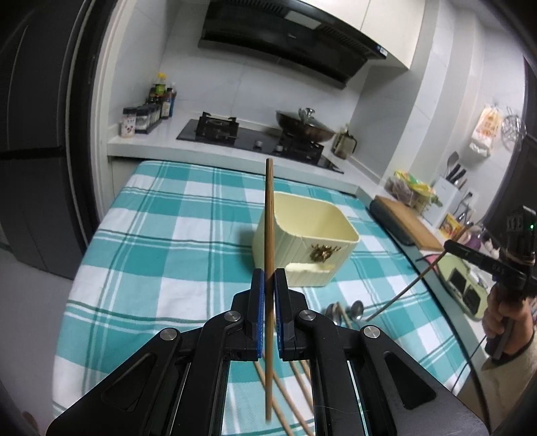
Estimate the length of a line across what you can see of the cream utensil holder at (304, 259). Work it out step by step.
Physical size ≈ 17.4 cm
Edge pixels: (316, 199), (316, 286)
Apparent size = 286 - 199 = 87 px
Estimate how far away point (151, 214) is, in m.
0.409
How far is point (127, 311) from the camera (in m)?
0.232
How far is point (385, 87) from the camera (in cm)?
89.3
